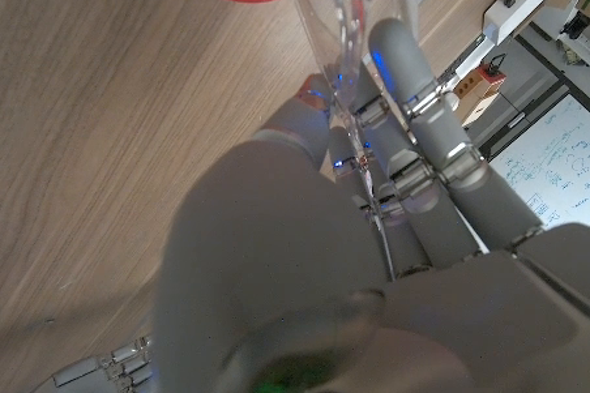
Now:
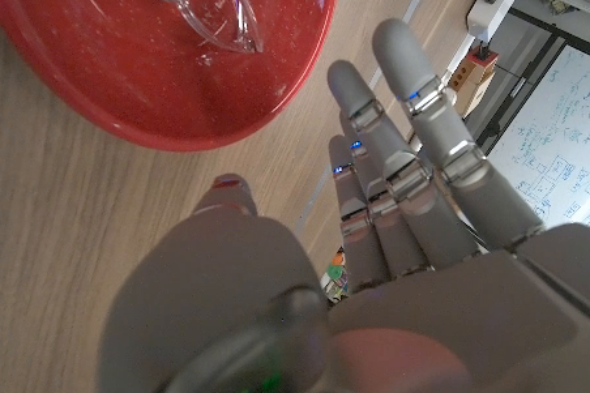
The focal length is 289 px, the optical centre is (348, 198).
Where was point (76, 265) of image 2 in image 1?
[93, 70]
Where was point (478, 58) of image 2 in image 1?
[487, 73]
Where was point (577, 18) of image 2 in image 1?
[584, 73]
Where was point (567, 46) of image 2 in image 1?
[569, 95]
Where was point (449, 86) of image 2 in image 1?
[453, 92]
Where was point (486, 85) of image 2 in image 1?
[487, 103]
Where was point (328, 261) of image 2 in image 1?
hidden
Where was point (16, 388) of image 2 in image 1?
[7, 171]
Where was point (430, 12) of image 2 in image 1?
out of view
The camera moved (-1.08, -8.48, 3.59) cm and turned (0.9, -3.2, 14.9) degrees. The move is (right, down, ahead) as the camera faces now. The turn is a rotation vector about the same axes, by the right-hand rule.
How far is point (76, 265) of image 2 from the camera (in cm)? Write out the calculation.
In image 1: (93, 70)
Lens distortion: small, but non-square pixels can throw off triangulation
Depth ≈ 21.9 cm
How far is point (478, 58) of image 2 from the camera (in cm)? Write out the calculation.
In image 1: (487, 73)
Lens distortion: small, but non-square pixels can throw off triangulation
Depth ≈ 108.9 cm
